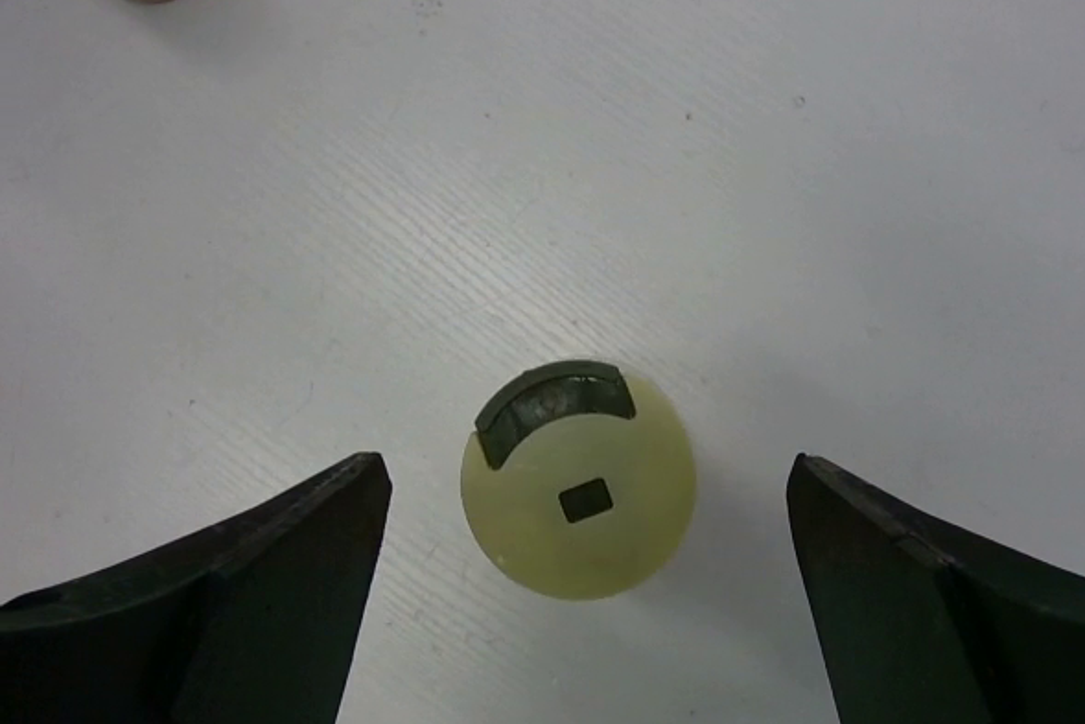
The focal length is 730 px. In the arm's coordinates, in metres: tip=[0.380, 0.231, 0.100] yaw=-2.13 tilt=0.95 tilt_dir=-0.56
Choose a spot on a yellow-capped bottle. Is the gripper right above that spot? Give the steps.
Yellow-capped bottle: at (581, 503)
Where the gripper would land: (583, 468)
Offset right in the image ≈ 0.000 m
Offset up in the image ≈ -0.006 m
Image right, in the arm's axes = (cos(yaw), sin(yaw)) = (cos(-2.13), sin(-2.13)) = (-0.531, -0.848)
Image up, in the arm's axes = (-sin(yaw), cos(yaw)) = (0.848, -0.531)
Move = offset right × image right + offset up × image up = 0.000 × (-0.531, -0.848) + (-0.006) × (0.848, -0.531) = (-0.005, 0.003) m
Target = tip + move = (0.380, 0.231) + (-0.005, 0.003) = (0.375, 0.234) m
Length of the move = √((-0.005)² + 0.003²) = 0.006 m
Lined up (within 0.02 m)? 0.006 < 0.02, so yes
